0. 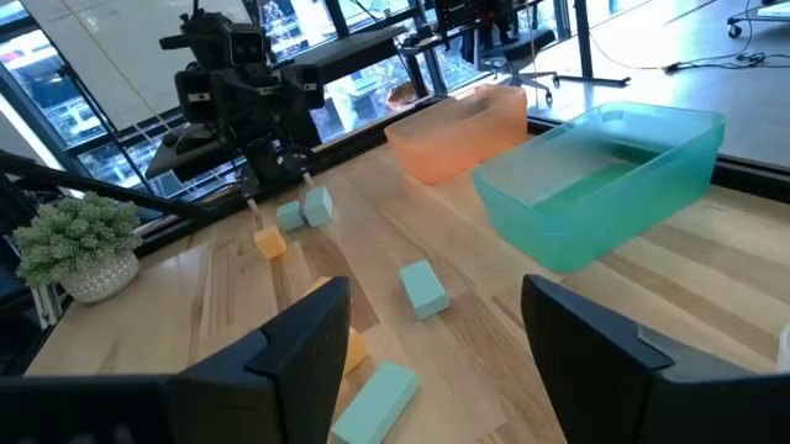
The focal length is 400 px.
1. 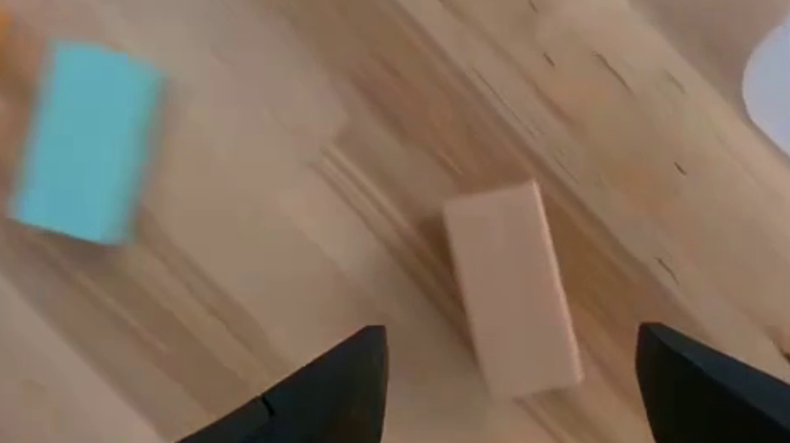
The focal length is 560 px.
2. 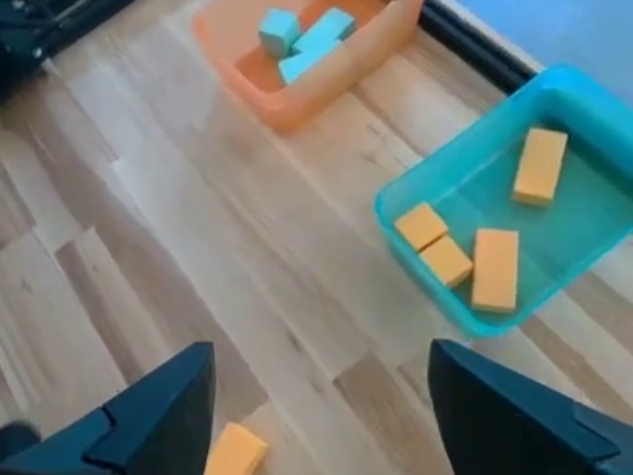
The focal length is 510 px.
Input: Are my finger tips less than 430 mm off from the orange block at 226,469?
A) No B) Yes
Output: B
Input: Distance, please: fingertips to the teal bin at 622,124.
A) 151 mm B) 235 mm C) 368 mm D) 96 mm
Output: C
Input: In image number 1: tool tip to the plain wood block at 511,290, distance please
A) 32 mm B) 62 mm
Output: B
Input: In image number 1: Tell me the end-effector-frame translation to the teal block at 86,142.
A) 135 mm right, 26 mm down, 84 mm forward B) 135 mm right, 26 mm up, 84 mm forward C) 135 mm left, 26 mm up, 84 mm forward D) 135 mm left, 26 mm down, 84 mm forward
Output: C
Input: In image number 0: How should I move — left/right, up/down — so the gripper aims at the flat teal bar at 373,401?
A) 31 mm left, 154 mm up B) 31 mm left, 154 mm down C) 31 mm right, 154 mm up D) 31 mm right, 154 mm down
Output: B
